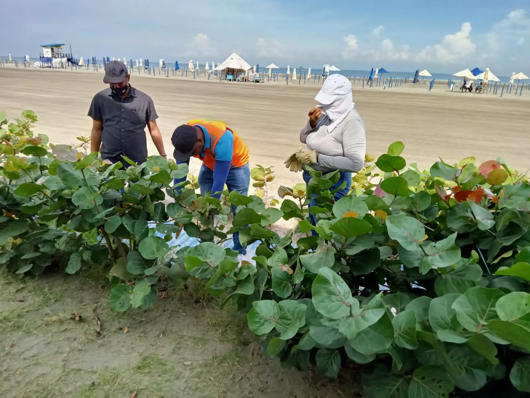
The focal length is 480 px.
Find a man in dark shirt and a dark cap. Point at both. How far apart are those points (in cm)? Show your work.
Man in dark shirt: pixel (123, 118), depth ≈ 368.3 cm
Dark cap: pixel (184, 142), depth ≈ 299.1 cm
Gap in the image plane ≈ 64.7 cm
Depth gap = 368.3 − 299.1 = 69.2 cm
Total distance = √(gap in the image plane² + depth gap²) = √(64.7² + 69.2²) = 94.7 cm
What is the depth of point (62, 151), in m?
2.753
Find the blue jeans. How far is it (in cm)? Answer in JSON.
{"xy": [233, 183], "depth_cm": 360.6}
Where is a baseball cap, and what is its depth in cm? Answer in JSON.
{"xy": [333, 89], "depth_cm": 316.1}
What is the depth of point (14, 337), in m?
2.148
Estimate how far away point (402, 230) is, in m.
1.674
